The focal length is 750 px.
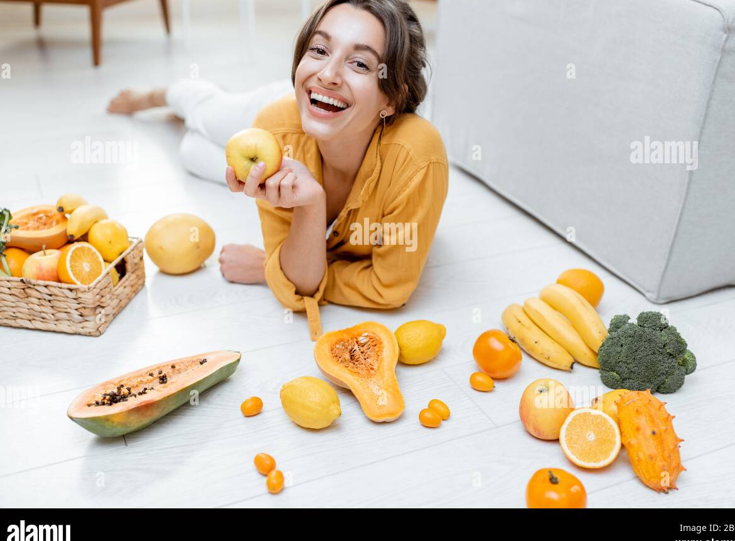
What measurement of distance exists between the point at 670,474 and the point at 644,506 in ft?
0.21

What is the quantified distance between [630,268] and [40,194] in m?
1.56

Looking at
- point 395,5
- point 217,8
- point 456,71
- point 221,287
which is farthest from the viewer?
point 217,8

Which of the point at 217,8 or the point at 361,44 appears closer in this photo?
the point at 361,44

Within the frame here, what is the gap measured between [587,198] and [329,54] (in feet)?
2.50

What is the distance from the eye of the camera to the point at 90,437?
1.22 metres

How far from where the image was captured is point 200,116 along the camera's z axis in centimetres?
224

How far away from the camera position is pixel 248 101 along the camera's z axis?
207 centimetres

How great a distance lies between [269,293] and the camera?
1658 millimetres

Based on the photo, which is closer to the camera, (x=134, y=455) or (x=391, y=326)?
(x=134, y=455)

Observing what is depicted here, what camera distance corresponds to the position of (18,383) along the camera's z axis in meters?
1.33

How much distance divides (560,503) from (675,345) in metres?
0.45

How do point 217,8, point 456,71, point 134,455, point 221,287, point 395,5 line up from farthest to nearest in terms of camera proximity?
1. point 217,8
2. point 456,71
3. point 221,287
4. point 395,5
5. point 134,455

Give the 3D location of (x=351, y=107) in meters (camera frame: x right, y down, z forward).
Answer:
(-0.03, -0.30, 1.36)

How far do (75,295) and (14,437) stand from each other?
291 millimetres

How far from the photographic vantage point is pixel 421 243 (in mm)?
1529

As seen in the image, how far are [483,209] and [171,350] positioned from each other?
1.02 m

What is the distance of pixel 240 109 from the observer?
6.81ft

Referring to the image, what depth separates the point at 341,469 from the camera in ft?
3.82

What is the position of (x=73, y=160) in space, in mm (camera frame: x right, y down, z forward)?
(-897, -335, 2298)

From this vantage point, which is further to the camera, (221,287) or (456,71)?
(456,71)

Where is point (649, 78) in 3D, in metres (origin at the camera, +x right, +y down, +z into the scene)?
(0.58, -0.40, 1.52)

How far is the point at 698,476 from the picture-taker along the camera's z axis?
1155 millimetres
